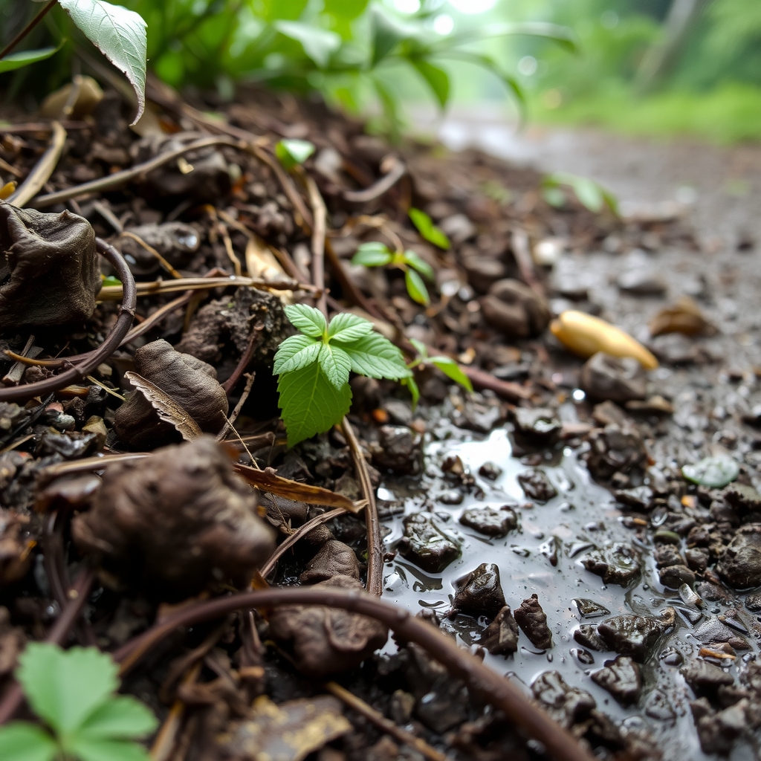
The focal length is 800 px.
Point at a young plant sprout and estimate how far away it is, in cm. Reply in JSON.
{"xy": [402, 263], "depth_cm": 33.6}
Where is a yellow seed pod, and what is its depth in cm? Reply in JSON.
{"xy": [598, 338], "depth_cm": 34.5}
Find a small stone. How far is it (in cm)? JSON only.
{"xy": [632, 635], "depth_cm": 22.9}
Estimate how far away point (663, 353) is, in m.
0.363
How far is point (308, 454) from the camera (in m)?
0.261
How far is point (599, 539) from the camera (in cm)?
26.3
